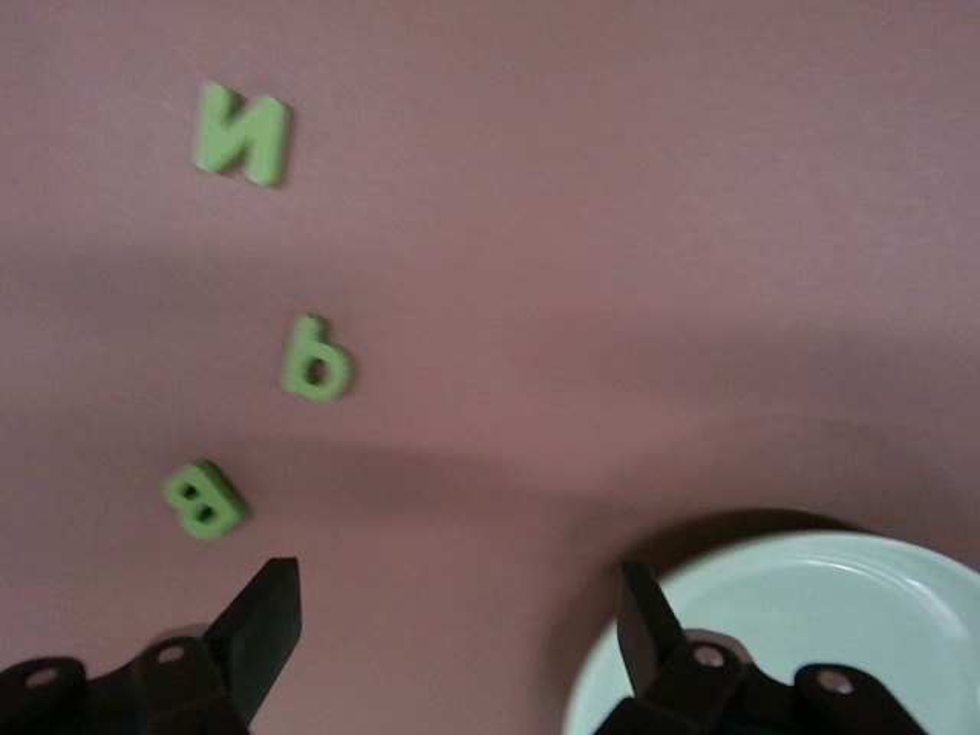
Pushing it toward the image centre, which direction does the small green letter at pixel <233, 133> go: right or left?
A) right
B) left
A

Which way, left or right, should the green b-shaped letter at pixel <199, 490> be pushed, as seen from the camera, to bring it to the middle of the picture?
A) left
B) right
B

